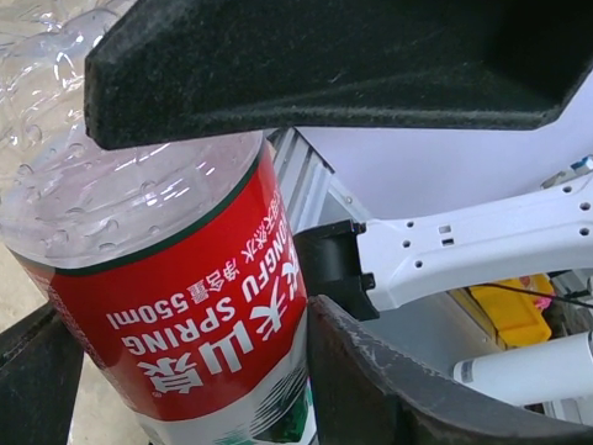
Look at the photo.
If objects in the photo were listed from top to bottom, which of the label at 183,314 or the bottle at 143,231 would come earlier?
The bottle
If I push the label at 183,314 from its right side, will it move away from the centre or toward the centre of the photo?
Away from the centre
